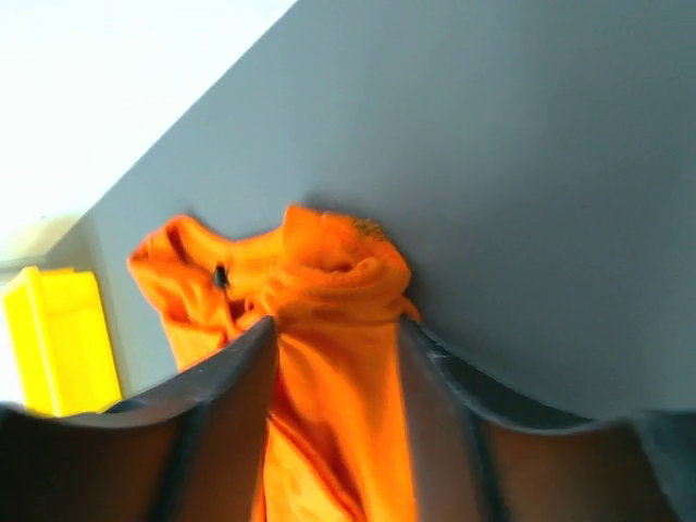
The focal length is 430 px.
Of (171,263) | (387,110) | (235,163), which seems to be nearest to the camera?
(387,110)

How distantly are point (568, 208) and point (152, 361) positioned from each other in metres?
0.35

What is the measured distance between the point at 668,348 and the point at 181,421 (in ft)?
0.33

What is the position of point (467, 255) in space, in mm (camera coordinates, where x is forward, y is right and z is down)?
(126, 35, -3)

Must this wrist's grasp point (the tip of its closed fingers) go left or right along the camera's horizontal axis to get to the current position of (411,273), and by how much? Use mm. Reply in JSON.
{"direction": "right", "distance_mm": 25}

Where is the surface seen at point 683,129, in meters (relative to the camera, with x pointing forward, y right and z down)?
(0.085, 0.068, -0.027)

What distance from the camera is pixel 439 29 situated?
119mm

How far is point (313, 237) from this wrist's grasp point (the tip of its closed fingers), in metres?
0.03

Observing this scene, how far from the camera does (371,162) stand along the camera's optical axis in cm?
14.6

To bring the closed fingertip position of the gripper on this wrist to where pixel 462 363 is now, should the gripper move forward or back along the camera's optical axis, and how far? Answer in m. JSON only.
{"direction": "back", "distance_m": 0.050}

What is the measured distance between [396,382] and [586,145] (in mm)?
91

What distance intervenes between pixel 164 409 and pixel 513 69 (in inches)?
4.30

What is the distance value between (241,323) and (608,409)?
0.15m

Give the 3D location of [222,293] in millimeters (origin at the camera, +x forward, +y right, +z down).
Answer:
(220, -65, 15)

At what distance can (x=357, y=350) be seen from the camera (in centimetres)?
14.8

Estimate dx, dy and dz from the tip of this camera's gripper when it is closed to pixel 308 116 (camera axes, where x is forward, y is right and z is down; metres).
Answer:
(0.016, -0.012, -0.077)

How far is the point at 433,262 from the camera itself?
0.14 m

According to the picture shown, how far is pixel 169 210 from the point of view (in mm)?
275

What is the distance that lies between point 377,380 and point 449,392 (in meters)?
0.07

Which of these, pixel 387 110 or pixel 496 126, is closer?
pixel 496 126

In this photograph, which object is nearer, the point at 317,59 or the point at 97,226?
the point at 317,59

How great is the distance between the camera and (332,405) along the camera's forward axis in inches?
5.97

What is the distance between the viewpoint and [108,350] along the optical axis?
1.493 ft

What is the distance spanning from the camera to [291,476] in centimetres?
17.4

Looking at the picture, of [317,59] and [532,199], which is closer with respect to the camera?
[532,199]

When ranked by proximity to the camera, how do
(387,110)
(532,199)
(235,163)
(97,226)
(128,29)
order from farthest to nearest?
(97,226)
(235,163)
(128,29)
(387,110)
(532,199)

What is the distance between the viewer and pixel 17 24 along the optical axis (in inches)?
6.11
